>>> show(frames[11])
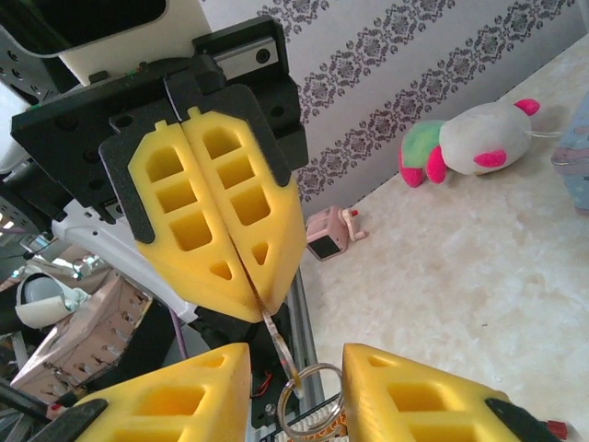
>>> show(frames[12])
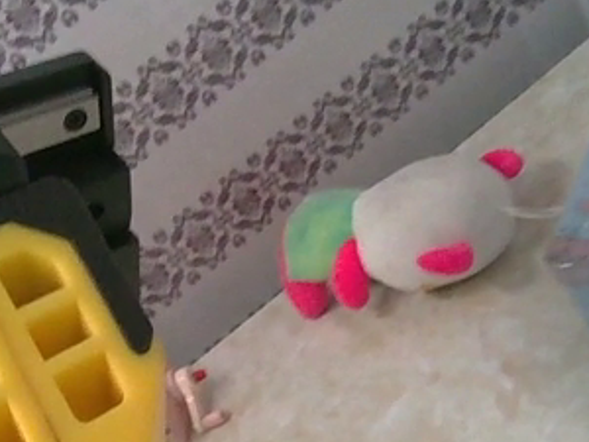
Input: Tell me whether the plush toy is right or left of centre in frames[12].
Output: right
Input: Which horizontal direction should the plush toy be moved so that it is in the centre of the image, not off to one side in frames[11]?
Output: left
